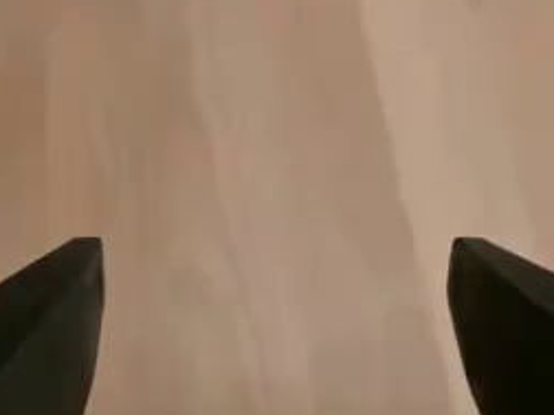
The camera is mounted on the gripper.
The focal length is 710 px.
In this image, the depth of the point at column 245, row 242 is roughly 27.8 centimeters.
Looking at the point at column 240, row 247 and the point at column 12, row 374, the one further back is the point at column 240, row 247.
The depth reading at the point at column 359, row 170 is 28.9 centimeters.
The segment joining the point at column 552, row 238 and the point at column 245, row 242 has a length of 11.8 centimeters.
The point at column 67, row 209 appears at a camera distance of 27.8 centimeters.
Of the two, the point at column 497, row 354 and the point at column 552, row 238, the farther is the point at column 552, row 238.
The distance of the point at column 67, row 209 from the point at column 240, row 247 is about 7.1 centimeters.
